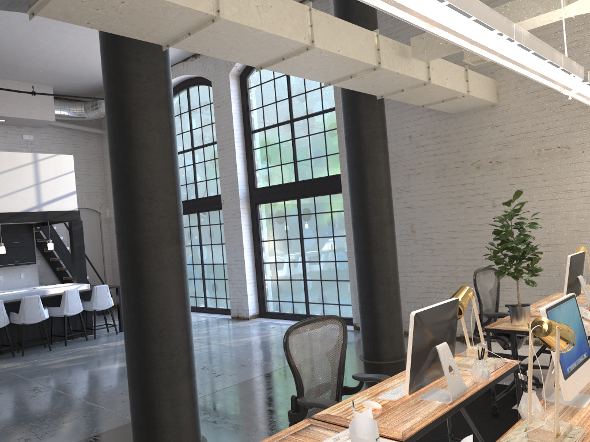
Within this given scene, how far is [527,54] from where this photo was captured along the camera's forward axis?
2665mm

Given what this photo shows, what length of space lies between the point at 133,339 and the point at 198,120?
26.0 ft

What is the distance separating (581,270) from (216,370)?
4.17 meters

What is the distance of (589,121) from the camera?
18.6 feet

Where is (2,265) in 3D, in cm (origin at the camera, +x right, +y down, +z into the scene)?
(-624, 77, 1090)

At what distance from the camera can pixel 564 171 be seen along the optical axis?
587 cm

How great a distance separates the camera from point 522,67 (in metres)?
2.64

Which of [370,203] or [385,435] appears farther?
[370,203]

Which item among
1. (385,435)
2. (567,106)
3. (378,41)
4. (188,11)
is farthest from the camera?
(567,106)

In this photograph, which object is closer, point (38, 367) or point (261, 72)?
point (38, 367)

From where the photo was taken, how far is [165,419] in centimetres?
382

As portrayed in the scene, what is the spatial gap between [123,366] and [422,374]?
5414 millimetres

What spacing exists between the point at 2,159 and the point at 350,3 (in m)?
6.84

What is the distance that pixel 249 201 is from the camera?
9961mm

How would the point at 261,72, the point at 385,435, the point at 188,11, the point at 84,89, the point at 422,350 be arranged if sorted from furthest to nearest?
the point at 84,89, the point at 261,72, the point at 188,11, the point at 422,350, the point at 385,435

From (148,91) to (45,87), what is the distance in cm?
933

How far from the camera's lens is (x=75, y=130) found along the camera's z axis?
1295 centimetres

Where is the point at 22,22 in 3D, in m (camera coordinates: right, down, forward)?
(-4.47, -3.39, 8.40)

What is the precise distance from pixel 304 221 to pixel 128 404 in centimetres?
470

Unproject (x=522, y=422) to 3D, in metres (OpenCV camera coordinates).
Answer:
(0.96, 0.82, 2.15)

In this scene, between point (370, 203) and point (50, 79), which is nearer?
point (370, 203)

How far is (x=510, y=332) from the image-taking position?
13.0 ft

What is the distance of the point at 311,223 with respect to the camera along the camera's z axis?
8.99 m
